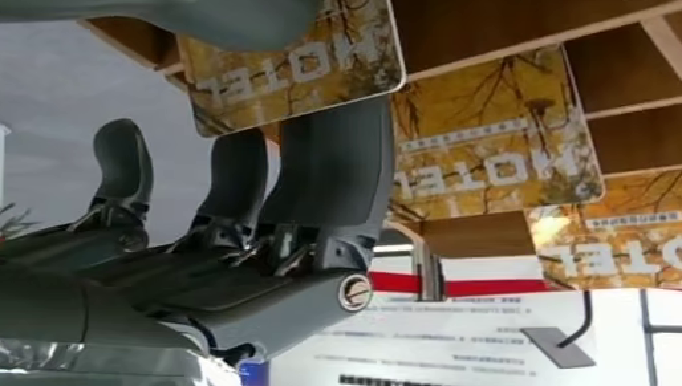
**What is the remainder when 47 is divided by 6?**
Five

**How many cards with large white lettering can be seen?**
Three cards

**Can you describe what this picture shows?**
A dark grey robotic hand is close to several yellow cards printed with the word HOTEL, which are held in a wooden rack.

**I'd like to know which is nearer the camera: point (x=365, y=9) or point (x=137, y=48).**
point (x=365, y=9)

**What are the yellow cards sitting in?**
The yellow cards are sitting in a wooden rack.

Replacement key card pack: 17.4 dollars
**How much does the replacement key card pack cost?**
The replacement key card pack costs 17.4 dollars.

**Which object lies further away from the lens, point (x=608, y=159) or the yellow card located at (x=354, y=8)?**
point (x=608, y=159)

